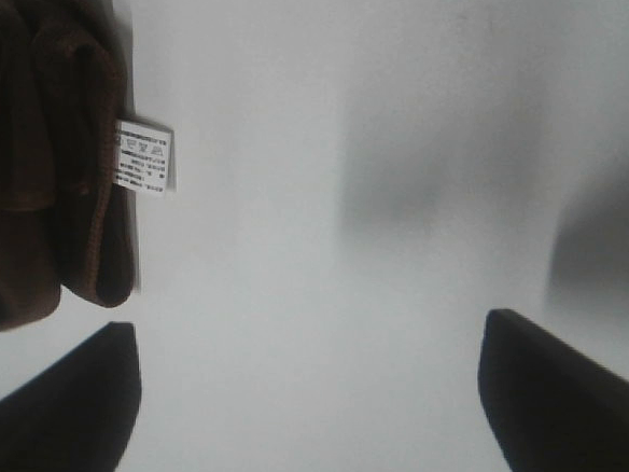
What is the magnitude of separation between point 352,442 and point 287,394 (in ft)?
0.10

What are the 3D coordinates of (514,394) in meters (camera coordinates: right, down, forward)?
(0.038, 0.030, 0.106)

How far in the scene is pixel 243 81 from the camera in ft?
0.56

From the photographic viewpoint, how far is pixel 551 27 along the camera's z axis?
0.12m

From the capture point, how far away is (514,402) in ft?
0.35

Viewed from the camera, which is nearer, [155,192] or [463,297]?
[463,297]

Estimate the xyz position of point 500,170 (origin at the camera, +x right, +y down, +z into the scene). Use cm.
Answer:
(4.8, -1.7, 14.0)

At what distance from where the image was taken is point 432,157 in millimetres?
148

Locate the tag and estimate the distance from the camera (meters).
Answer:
(142, 156), 0.200 meters

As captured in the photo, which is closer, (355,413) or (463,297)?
(463,297)

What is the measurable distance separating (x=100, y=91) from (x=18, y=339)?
0.589ft

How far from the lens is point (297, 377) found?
0.20 m

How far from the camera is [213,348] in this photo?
0.721 feet

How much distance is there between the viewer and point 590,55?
0.12 metres

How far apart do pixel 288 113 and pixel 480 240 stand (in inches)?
2.73

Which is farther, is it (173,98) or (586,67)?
(173,98)

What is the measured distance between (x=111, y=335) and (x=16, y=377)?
26.0 centimetres

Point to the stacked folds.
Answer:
(33, 137)

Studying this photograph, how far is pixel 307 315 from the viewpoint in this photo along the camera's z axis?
0.619 ft
